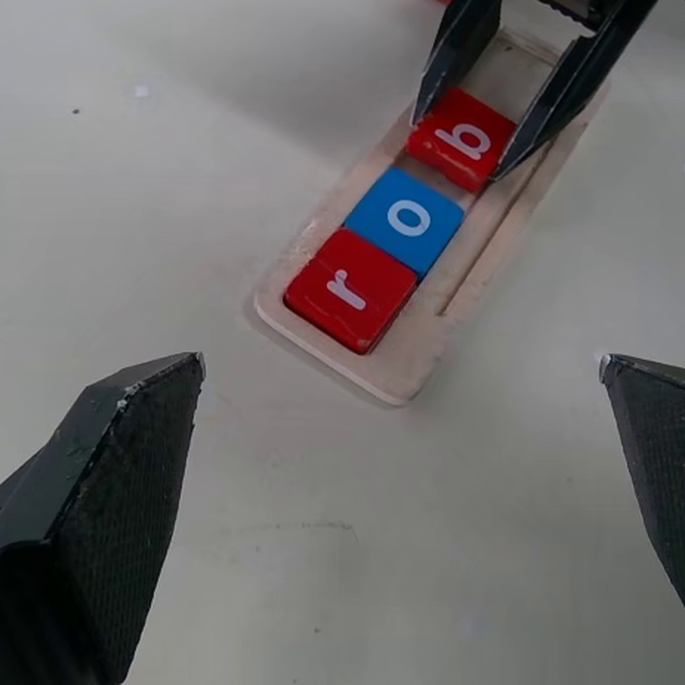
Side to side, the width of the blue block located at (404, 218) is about 3 centimeters.
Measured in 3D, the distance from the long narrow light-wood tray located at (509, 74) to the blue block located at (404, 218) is 9 centimeters.
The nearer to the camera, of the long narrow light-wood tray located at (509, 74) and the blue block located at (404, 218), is the blue block.
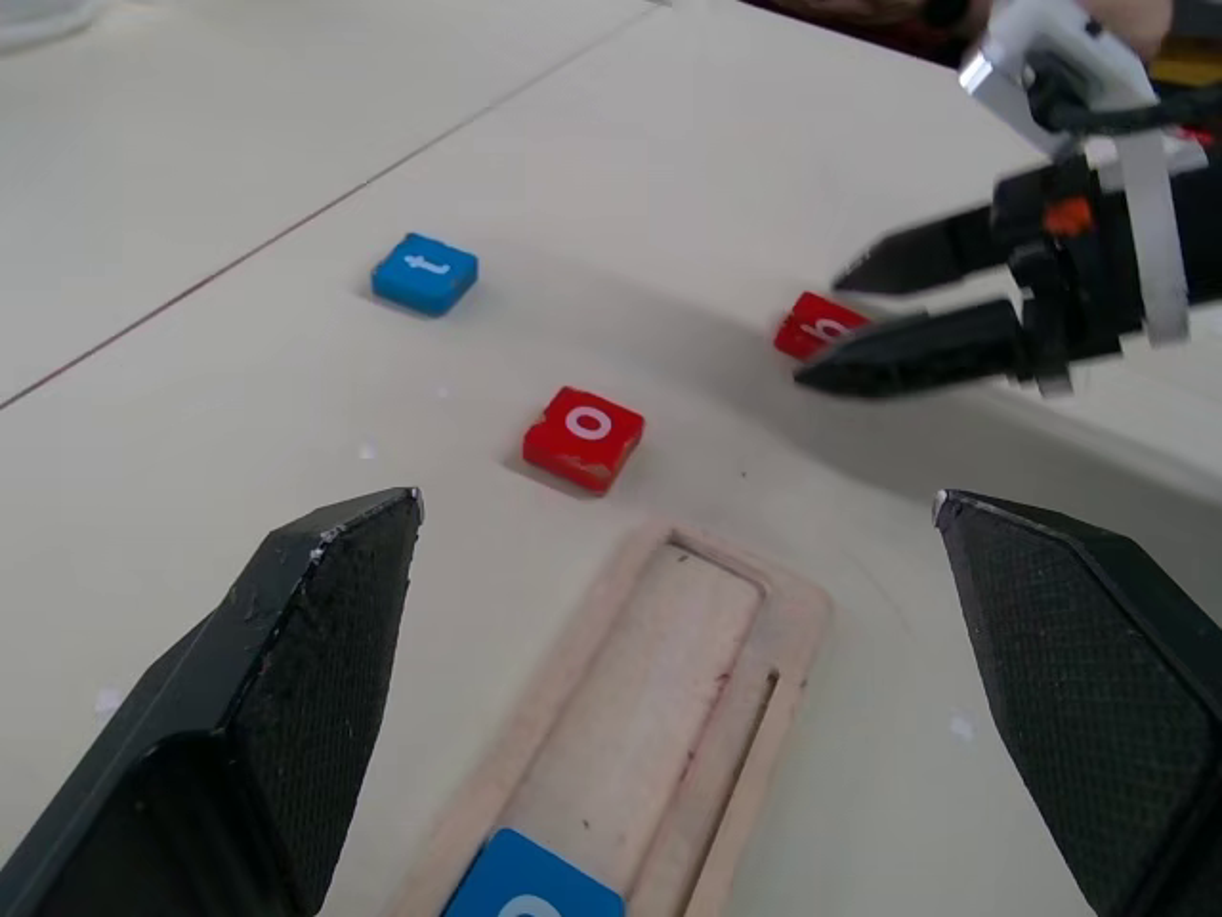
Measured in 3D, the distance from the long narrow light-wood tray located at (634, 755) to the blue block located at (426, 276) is 19 centimeters.
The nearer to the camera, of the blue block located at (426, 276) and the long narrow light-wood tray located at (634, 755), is the long narrow light-wood tray.
